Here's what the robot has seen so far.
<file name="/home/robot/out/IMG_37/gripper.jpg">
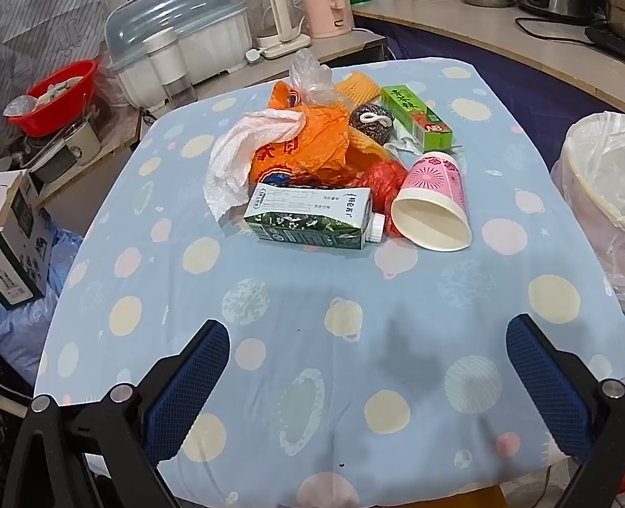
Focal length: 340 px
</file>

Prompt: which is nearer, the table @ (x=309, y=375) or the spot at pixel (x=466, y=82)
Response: table @ (x=309, y=375)

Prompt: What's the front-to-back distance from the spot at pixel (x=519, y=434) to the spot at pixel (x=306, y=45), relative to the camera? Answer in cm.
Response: 62.5

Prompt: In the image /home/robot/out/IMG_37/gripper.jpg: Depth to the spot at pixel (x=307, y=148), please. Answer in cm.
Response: 33.5

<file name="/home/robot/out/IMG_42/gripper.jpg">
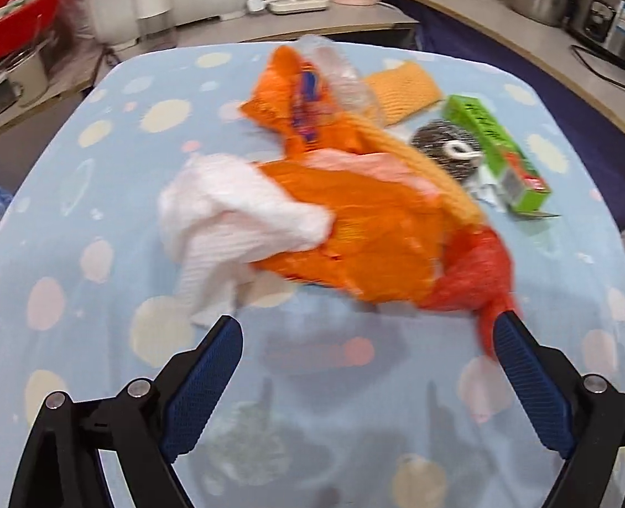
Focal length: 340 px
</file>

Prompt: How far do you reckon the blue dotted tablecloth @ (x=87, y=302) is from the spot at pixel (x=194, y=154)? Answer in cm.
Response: 16.6

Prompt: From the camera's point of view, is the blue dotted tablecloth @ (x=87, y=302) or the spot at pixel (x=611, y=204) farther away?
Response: spot at pixel (x=611, y=204)

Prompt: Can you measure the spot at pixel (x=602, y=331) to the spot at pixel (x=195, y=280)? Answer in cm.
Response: 30.2

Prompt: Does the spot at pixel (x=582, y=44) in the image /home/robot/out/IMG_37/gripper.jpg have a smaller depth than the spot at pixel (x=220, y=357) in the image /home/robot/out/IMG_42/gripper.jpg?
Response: no

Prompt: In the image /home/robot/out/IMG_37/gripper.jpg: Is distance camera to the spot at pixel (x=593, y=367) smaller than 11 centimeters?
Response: no

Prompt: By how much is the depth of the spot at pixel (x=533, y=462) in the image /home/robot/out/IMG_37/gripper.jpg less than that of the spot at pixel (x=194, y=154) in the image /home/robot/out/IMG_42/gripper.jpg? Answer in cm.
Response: 12.4

